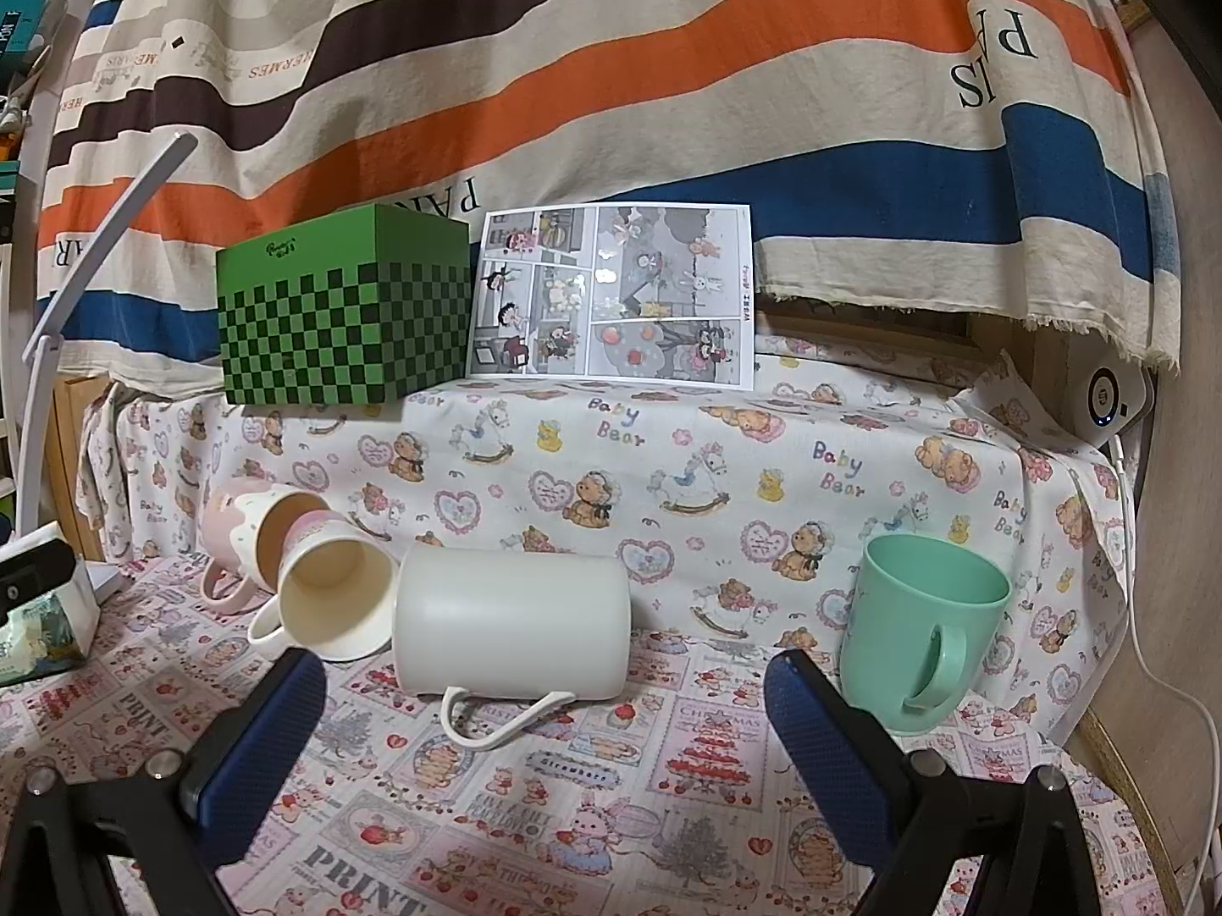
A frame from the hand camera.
(1) Do you know how wide the plain white cup at x=487, y=624 is?
Solution: That'd be about 0.110 meters.
(2) Give the depth of the plain white cup at x=487, y=624 relative to the camera.
Solution: It's 0.231 meters away.
(3) Which would the camera see as farther away: the green checkered box or the green cup at x=929, y=601?
Solution: The green checkered box sits farther back.
(4) How far is the green checkered box at x=350, y=306 away from the plain white cup at x=487, y=624?
Solution: It comes to 0.219 meters.
